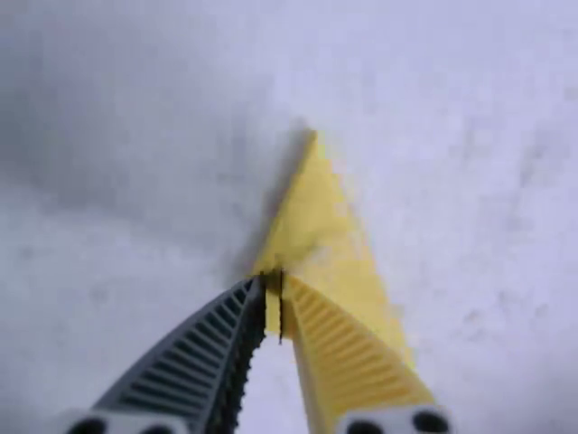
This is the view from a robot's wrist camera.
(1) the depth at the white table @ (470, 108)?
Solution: about 10.3 cm
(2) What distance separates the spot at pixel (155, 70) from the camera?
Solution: about 10.0 cm
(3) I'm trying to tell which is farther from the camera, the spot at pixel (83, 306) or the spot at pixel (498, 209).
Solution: the spot at pixel (83, 306)
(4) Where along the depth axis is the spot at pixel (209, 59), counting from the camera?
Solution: about 9.9 cm
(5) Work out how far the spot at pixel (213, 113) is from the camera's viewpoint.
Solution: about 10.6 cm
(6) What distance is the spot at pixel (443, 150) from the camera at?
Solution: about 10.9 cm
